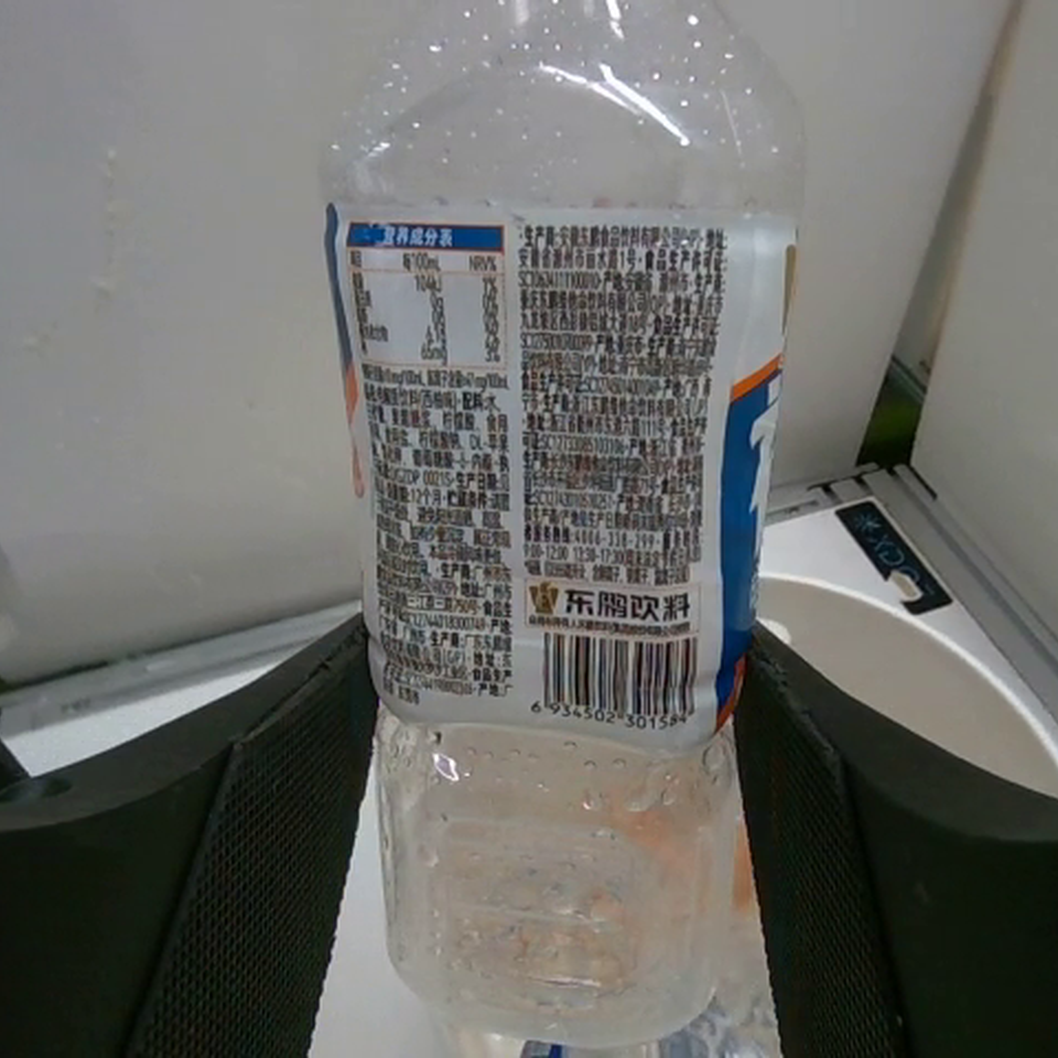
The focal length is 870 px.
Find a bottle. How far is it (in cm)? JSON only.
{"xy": [565, 177], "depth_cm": 10.1}
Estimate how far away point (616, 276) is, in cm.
10.2
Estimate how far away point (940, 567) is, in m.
0.631
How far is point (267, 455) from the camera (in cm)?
56.5
